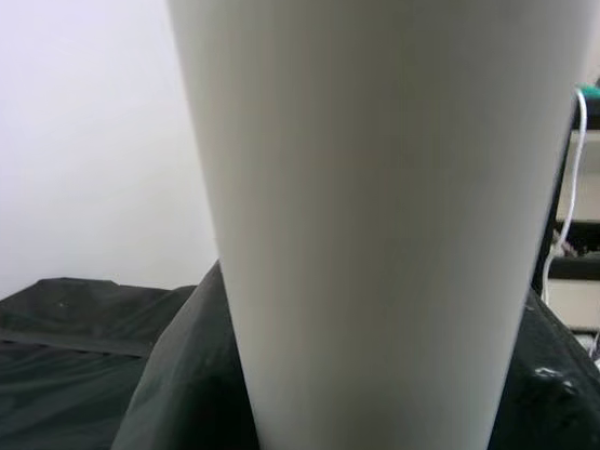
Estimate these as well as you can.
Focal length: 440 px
Q1. Find the depth of the point at [265, 82].
[1] 49 millimeters
[2] 31 millimeters
A1. 1

Q2. Checking: how far is the point at [300, 146] from my camera right now?
[1] 29 millimeters
[2] 51 millimeters
[3] 16 millimeters
A2. 2

Q3. depth from camera for the point at [385, 376]
[1] 136 millimeters
[2] 292 millimeters
[3] 627 millimeters
[4] 63 millimeters
A3. 4

Q4. Distance of the point at [417, 292] from the lens?
[1] 167 millimeters
[2] 97 millimeters
[3] 57 millimeters
[4] 287 millimeters
A4. 3

Q5. Tell me how far into the scene the point at [465, 146] sits, measured from the camera.
[1] 48 millimeters
[2] 190 millimeters
[3] 120 millimeters
[4] 76 millimeters
A5. 1

Q6. Camera distance of the point at [281, 223]?
[1] 56 millimeters
[2] 11 millimeters
[3] 33 millimeters
[4] 19 millimeters
A6. 1

Q7. The point at [506, 28] closer than 70 millimeters to the lens?
[1] No
[2] Yes
A7. 2

